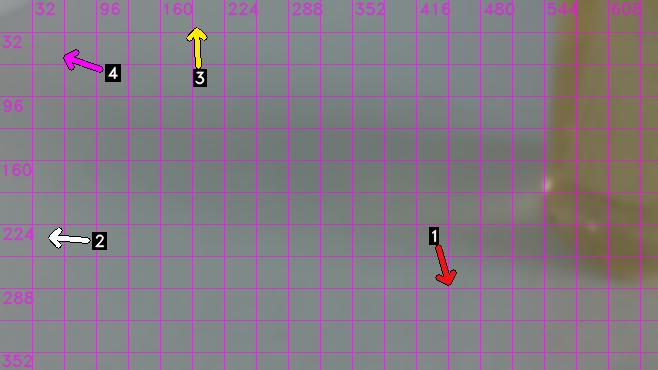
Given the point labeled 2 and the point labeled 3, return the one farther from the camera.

The point labeled 3.

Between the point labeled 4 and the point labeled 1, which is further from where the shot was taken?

The point labeled 4.

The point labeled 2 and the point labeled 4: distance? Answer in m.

0.126 m.

